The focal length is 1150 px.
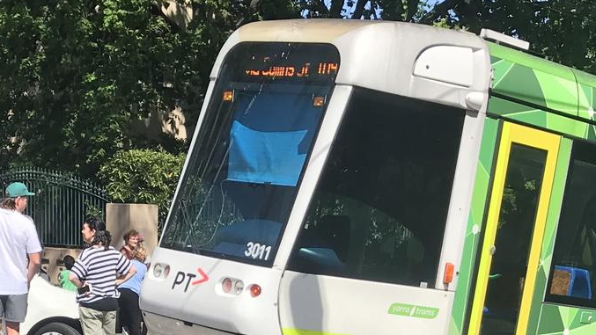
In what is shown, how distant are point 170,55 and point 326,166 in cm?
1230

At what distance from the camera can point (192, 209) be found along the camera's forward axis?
10.1 m

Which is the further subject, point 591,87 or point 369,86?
point 591,87

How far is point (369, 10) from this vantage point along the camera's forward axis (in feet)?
72.6

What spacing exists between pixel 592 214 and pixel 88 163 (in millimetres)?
12018

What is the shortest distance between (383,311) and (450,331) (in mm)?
720

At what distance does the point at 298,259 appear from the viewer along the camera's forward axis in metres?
9.19

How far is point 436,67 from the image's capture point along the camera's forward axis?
9.94 m

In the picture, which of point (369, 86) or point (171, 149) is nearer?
point (369, 86)

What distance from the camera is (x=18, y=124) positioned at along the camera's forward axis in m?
22.9

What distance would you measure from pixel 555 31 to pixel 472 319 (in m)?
13.6

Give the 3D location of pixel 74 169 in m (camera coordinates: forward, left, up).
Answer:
(21.65, 4.24, -0.03)

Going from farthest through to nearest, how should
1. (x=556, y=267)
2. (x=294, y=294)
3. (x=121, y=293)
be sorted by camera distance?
(x=121, y=293) → (x=556, y=267) → (x=294, y=294)

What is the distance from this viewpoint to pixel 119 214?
18.8 meters

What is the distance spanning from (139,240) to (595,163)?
19.4 feet

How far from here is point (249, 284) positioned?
9.23 metres

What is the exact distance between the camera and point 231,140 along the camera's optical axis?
991 centimetres

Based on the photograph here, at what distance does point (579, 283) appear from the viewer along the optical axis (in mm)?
11207

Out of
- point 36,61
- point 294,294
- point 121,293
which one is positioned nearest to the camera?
point 294,294

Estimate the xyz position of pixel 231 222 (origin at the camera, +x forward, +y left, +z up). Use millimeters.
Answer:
(9654, 563, -459)

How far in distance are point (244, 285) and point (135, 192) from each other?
10.9 m

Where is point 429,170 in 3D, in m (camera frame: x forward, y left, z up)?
(9.89, -1.12, -0.02)

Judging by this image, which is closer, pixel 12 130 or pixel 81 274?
pixel 81 274
